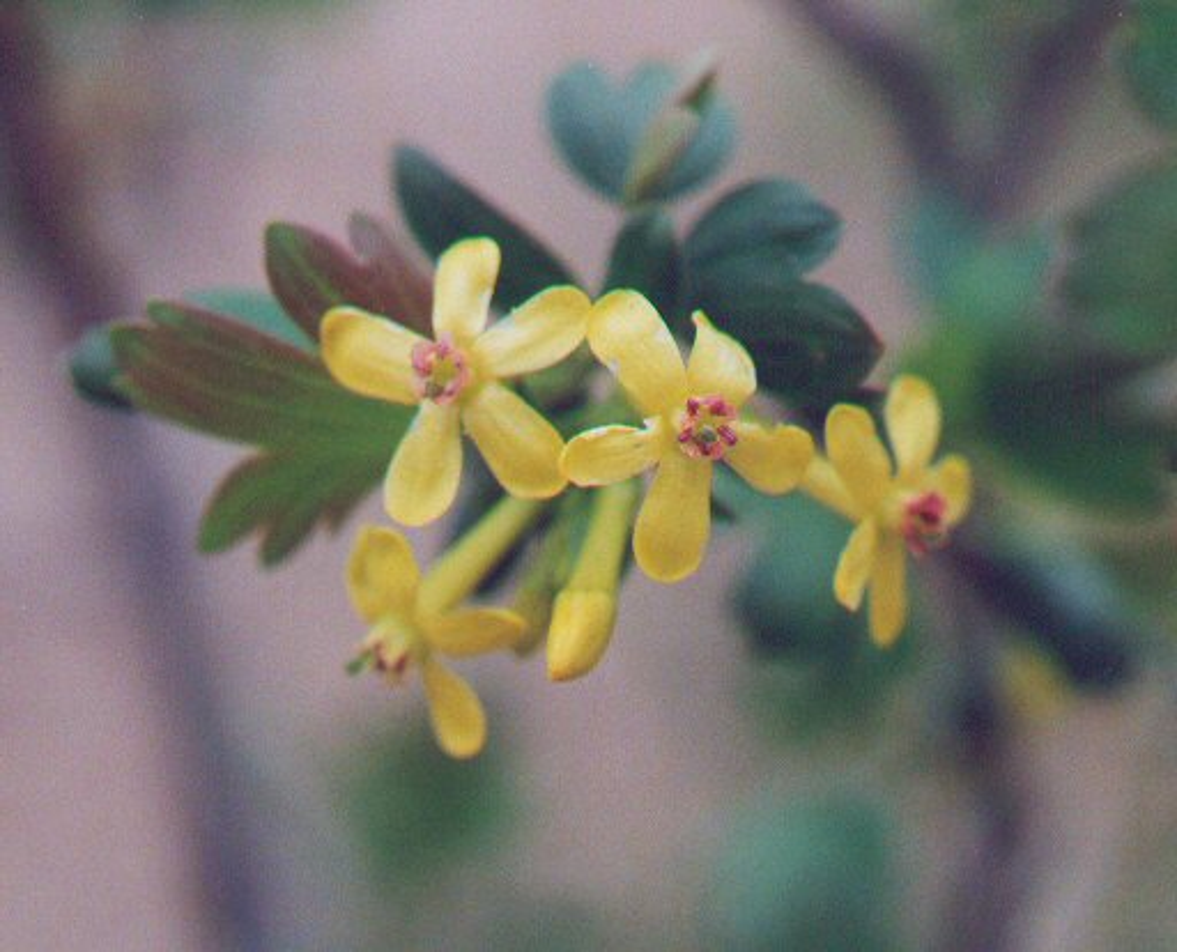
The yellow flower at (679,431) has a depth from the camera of 11 cm.
